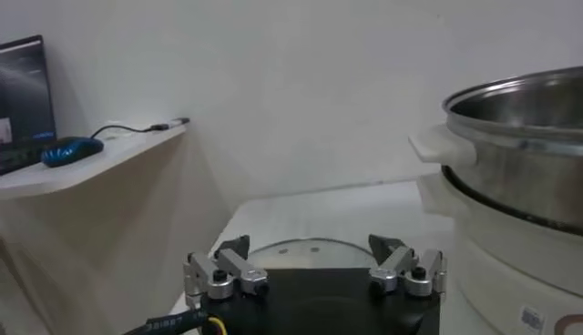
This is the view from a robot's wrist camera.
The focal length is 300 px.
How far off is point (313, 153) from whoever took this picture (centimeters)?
68 cm
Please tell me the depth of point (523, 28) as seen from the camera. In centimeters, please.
53 cm
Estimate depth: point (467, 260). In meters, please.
0.32 m
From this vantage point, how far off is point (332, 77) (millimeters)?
619 mm
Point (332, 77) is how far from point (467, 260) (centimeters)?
43 cm
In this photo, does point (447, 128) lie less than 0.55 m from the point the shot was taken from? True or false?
true
